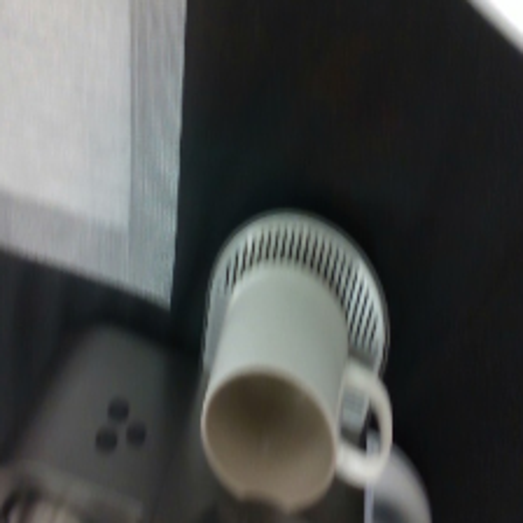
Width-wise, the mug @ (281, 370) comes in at 0.110 m.
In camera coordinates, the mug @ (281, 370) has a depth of 0.367 m.
